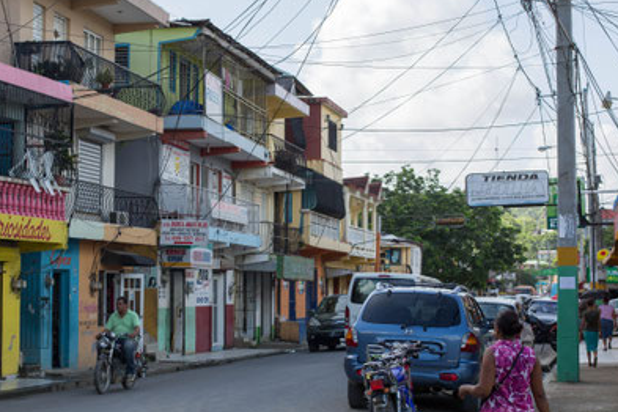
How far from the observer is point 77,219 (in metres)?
25.2

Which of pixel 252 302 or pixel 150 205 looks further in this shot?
pixel 252 302

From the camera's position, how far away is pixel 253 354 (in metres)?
33.3

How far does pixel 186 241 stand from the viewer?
2921 cm

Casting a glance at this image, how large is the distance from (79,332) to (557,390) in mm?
12522

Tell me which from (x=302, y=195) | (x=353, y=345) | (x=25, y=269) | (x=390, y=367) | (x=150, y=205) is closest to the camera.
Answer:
(x=390, y=367)

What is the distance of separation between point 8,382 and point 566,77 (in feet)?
42.0

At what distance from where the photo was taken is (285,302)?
45.1 meters

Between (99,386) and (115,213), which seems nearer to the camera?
(99,386)

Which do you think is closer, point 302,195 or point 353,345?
point 353,345

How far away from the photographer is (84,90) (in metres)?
24.6

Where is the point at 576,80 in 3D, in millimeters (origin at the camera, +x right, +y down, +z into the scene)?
(6096, -2852, 23533)

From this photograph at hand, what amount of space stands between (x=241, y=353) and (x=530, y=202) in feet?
36.5

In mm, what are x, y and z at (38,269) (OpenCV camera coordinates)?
(-6508, 1532, 24592)

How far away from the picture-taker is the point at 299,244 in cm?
4428

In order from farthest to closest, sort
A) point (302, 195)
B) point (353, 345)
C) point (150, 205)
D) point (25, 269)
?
point (302, 195) → point (150, 205) → point (25, 269) → point (353, 345)

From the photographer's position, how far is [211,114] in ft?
107

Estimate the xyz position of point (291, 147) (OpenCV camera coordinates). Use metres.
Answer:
(-0.75, -2.55, 44.34)

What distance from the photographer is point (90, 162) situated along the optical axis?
27448mm

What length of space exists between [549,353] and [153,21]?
1629 centimetres

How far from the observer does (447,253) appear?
72621 millimetres

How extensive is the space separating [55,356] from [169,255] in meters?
5.87

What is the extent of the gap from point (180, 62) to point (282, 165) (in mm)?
9350
